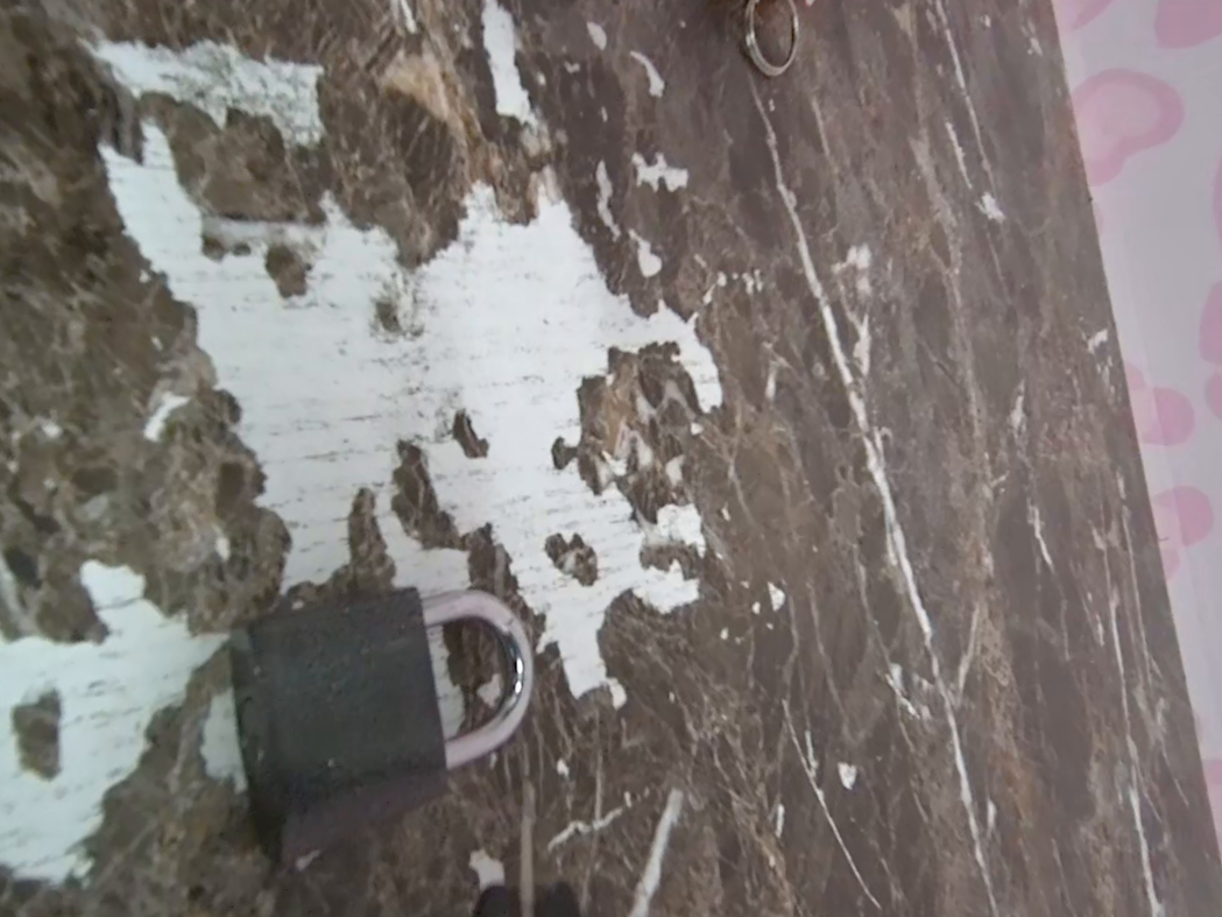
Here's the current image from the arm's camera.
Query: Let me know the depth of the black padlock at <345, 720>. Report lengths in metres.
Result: 0.113 metres
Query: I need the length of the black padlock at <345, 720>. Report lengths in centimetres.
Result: 5.0 centimetres
